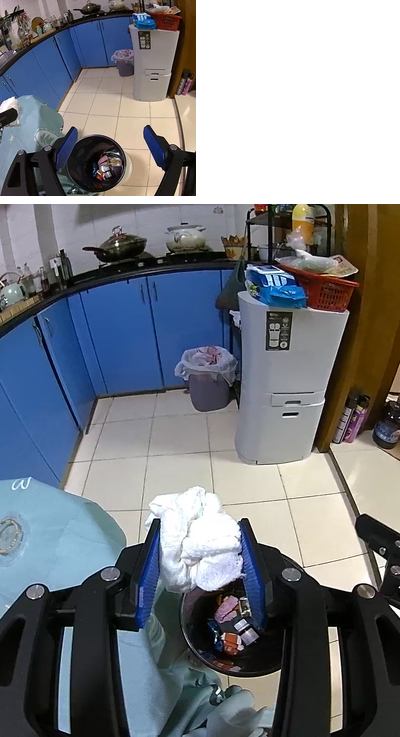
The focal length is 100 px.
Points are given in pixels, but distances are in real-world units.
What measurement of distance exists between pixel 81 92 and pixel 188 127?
1.24 meters

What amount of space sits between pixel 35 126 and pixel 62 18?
174.9 centimetres

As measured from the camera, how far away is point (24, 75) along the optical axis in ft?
2.33

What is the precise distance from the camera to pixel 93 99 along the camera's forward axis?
1.16 m

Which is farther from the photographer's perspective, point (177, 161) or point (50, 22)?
point (50, 22)

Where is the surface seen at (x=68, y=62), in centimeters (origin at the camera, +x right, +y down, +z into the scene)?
(-40.1, -47.6, 131.5)

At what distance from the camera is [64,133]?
0.94 metres

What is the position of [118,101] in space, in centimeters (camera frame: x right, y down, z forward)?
(21.3, 4.2, 105.4)

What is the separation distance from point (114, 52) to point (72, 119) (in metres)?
1.02

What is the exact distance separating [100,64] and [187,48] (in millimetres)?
1236

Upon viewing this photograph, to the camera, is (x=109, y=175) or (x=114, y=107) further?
(x=114, y=107)

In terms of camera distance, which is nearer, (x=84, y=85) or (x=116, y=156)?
(x=116, y=156)

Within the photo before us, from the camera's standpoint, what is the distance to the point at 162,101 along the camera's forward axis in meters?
0.91

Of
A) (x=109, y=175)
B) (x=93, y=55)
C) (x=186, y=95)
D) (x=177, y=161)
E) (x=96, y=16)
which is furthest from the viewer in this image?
(x=93, y=55)

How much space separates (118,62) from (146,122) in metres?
0.78

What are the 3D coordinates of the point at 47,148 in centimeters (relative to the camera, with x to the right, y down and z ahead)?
(-4.4, 4.2, 7.4)

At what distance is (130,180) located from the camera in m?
0.54

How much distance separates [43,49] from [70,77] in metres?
0.60

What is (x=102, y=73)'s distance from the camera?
1.49 metres

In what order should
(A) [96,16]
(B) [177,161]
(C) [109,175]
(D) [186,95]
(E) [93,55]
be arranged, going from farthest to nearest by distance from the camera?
1. (E) [93,55]
2. (A) [96,16]
3. (D) [186,95]
4. (C) [109,175]
5. (B) [177,161]

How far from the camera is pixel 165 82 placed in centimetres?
75.6

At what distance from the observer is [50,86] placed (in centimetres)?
104.9

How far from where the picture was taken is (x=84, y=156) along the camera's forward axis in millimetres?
448
